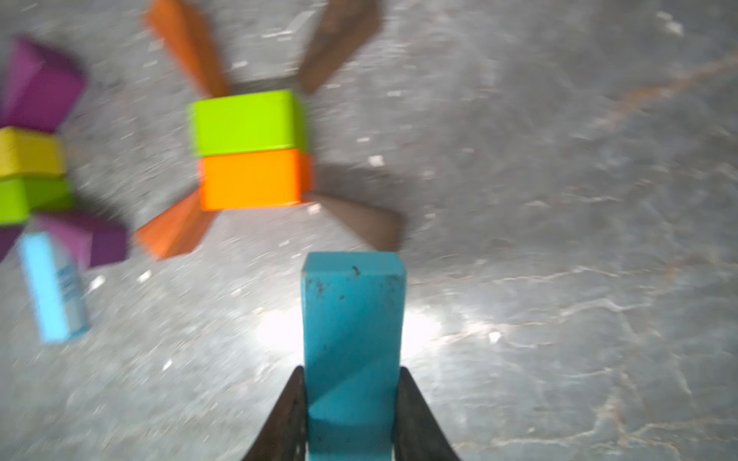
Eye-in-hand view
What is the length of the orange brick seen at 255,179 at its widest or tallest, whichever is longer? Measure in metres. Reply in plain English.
Best guess, 0.068 metres.
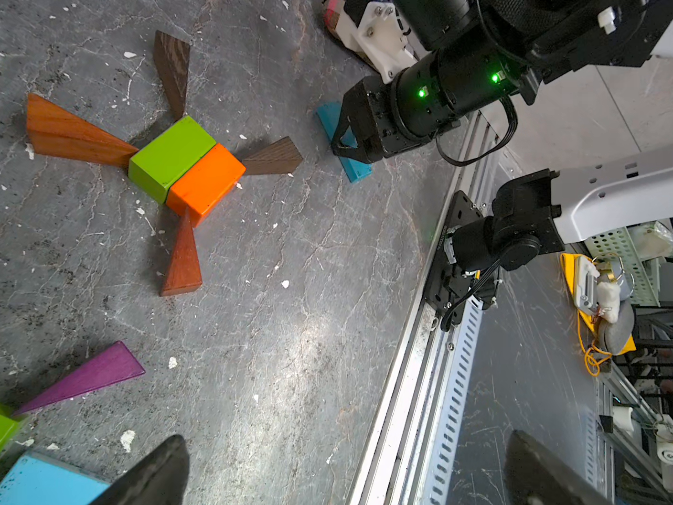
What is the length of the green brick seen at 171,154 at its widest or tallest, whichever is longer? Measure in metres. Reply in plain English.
Best guess, 0.065 metres.
